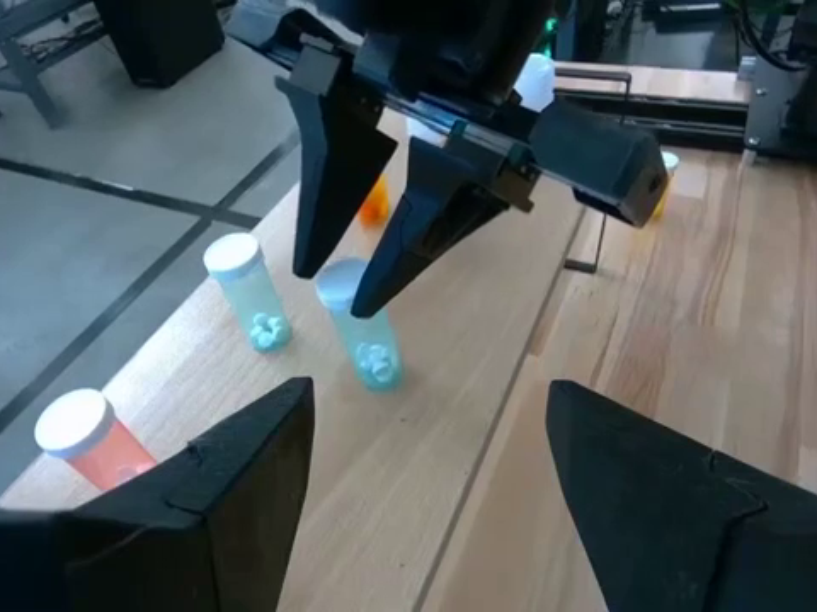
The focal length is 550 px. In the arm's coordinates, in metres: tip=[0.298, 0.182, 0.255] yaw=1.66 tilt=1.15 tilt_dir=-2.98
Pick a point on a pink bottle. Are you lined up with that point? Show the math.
Pink bottle: pixel (84, 436)
Where the gripper would land, going straight down: below the image
Error right in the image ≈ -0.130 m
Error up in the image ≈ 0.042 m
Image right, in the arm's axes = (cos(yaw), sin(yaw)) = (cos(1.66), sin(1.66)) = (-0.089, 0.996)
Image up, in the arm's axes = (-sin(yaw), cos(yaw)) = (-0.996, -0.089)
Move = error right × image right + error up × image up = -0.130 × (-0.089, 0.996) + 0.042 × (-0.996, -0.089) = (-0.030, -0.133) m
Goal = tip + move = (0.298, 0.182) + (-0.030, -0.133) = (0.268, 0.049) m
Length of the move = √((-0.030)² + (-0.133)²) = 0.136 m
Lined up (within 0.02 m)? 0.136 ≥ 0.02, so no
